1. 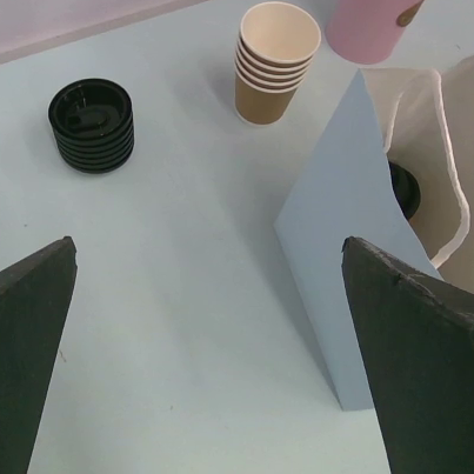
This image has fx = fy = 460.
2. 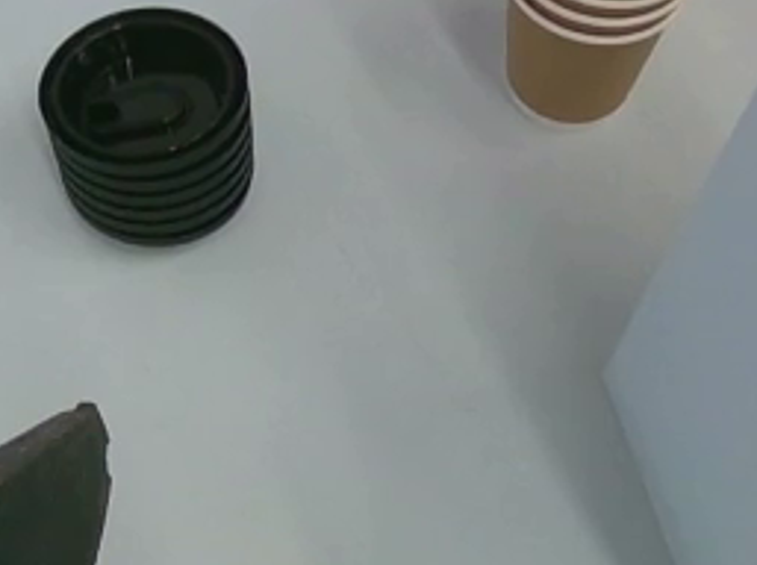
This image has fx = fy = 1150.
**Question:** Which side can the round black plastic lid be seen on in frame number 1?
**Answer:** Left

